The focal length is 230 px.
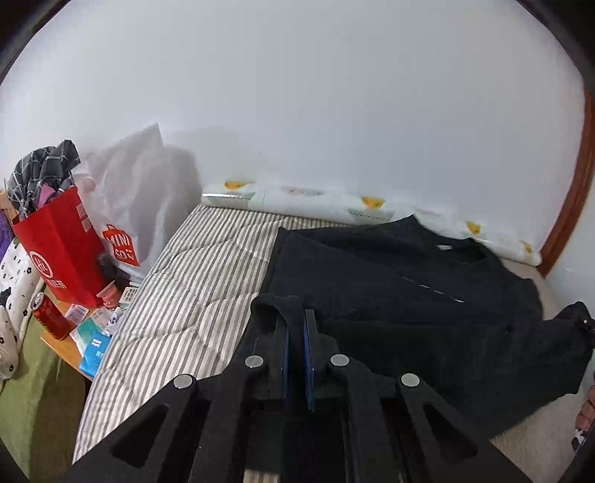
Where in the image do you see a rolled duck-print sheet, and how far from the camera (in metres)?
(335, 208), 0.378 metres

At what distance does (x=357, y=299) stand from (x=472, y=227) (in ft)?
1.16

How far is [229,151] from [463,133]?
0.45m

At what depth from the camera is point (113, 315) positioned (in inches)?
14.75

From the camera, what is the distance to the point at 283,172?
0.40 meters

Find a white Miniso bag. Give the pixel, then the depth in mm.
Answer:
[134,208], 329 mm

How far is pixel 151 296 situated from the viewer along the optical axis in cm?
24.5

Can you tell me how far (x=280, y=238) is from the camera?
0.32 meters

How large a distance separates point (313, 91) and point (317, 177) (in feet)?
0.52

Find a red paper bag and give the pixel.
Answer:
(56, 253)

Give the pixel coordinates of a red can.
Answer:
[48, 316]

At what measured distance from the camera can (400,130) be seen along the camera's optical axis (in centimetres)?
32.0

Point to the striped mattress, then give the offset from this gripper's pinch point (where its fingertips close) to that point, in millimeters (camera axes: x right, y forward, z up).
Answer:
(193,297), offset (-121, 125, -14)

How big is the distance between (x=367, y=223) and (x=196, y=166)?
343mm

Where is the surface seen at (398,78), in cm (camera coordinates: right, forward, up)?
(17.0, 26.2, 29.2)

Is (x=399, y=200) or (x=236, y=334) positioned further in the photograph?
(x=399, y=200)

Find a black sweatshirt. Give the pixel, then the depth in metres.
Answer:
(391, 282), 0.268 metres

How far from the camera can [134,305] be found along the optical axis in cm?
23.2

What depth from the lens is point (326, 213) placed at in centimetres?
38.3

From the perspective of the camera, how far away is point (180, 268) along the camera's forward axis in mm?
286

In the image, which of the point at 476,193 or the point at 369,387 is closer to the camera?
the point at 369,387

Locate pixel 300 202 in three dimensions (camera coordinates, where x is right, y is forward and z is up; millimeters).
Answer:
(10, 381, 92)
